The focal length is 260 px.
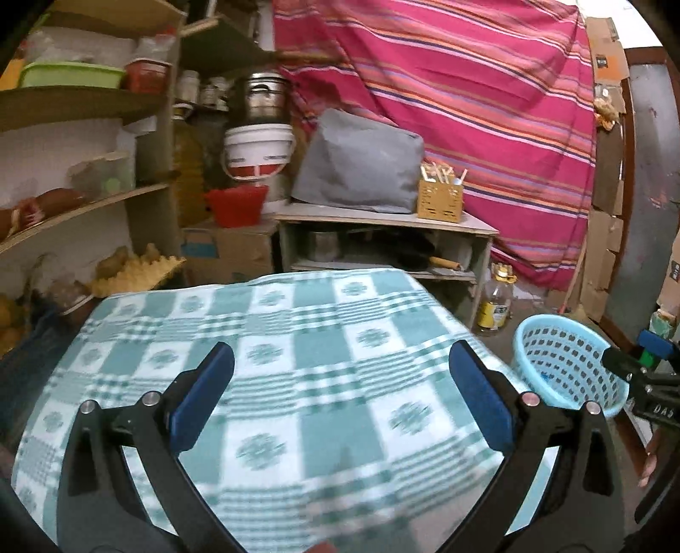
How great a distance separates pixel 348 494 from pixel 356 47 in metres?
1.410

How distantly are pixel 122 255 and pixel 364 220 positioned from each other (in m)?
0.855

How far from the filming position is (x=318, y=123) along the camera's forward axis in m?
0.869

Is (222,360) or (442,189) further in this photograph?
(442,189)

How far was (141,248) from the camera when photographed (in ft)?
2.593

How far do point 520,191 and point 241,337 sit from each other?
1351mm

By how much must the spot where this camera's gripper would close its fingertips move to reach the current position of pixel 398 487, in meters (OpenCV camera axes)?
(0.053, 0.158, 0.040)

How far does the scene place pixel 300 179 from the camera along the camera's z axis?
1021 millimetres

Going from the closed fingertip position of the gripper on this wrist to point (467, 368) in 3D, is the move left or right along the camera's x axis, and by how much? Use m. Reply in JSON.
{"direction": "right", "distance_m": 0.051}

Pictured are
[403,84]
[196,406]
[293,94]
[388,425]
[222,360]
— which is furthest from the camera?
[293,94]

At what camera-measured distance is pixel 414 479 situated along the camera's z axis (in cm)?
17.7

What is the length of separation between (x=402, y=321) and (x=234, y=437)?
1.008 feet

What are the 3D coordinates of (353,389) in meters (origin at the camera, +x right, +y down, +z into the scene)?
(0.017, 0.141, 0.291)

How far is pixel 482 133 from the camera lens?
975 millimetres

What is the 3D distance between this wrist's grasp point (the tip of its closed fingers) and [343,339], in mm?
259

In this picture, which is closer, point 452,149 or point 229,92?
point 229,92

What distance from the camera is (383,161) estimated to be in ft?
2.759

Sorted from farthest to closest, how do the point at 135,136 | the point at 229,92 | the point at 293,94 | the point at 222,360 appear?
the point at 293,94 → the point at 229,92 → the point at 135,136 → the point at 222,360

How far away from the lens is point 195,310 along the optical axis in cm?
43.2

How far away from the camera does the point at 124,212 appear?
73.4cm

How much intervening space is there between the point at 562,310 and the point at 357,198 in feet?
4.639

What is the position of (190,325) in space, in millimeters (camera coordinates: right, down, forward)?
(-255, 93, 389)

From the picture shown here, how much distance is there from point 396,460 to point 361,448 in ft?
0.121

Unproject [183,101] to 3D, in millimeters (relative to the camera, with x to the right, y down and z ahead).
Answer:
(-591, -639, 708)

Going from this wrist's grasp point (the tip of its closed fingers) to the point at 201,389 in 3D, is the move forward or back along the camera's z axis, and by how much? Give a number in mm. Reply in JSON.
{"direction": "back", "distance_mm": 55}

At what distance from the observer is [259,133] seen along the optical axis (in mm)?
887

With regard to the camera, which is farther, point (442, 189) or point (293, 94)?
point (293, 94)
